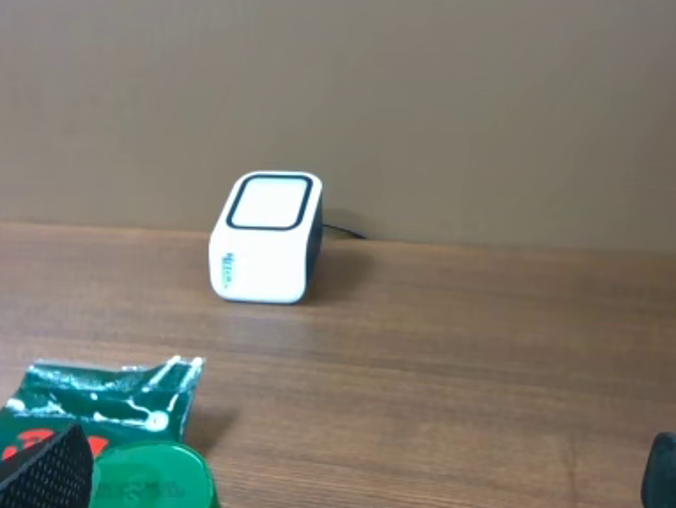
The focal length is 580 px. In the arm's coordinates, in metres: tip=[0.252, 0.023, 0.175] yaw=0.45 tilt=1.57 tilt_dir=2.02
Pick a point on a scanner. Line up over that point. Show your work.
Scanner: pixel (266, 238)
Going straight down, the gripper lands: below the image
Error right in the image: about -0.094 m
Error up in the image: about 0.399 m
Image right, in the arm's axes = (cos(yaw), sin(yaw)) = (cos(0.45), sin(0.45)) = (0.900, 0.435)
Image up, in the arm's axes = (-sin(yaw), cos(yaw)) = (-0.435, 0.900)
Move = error right * image right + error up * image up = -0.094 * (0.900, 0.435) + 0.399 * (-0.435, 0.900) = (-0.258, 0.318) m
Target = tip + move = (0.252, 0.023) + (-0.258, 0.318) = (-0.006, 0.341) m
Distance to move = sqrt((-0.258)^2 + 0.318^2) = 0.409 m
Lined up already (within 0.02 m)? 0.409 >= 0.02, so no
